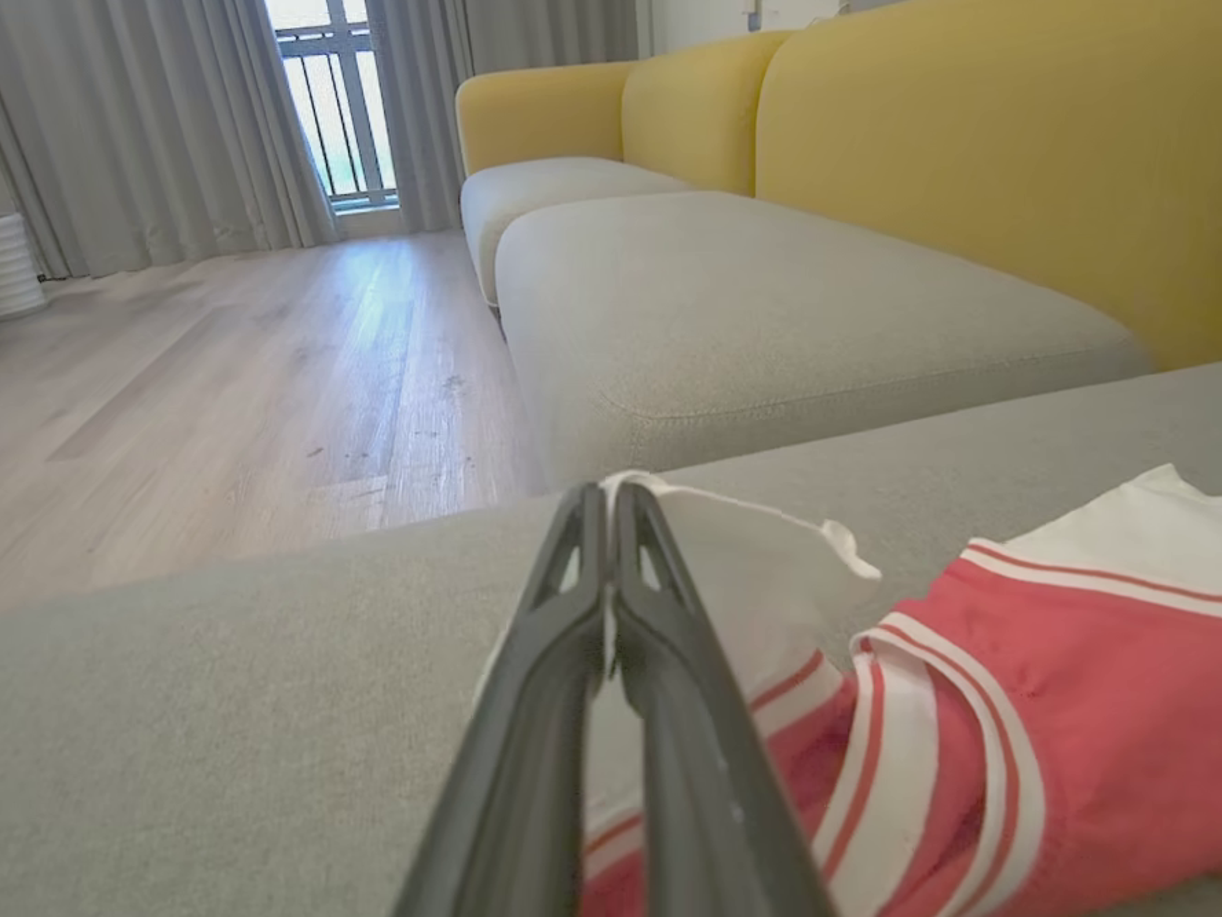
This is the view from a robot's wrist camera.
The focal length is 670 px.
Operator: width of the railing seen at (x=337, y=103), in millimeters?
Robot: 393 millimeters
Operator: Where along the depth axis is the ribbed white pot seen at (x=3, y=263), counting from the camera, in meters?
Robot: 2.41 meters
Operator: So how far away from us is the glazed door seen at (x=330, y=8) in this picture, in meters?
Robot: 3.06 meters
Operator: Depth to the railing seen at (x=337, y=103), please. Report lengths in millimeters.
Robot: 3241 millimeters
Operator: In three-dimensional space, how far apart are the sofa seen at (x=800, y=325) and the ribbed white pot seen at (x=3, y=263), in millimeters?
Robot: 3067 millimeters
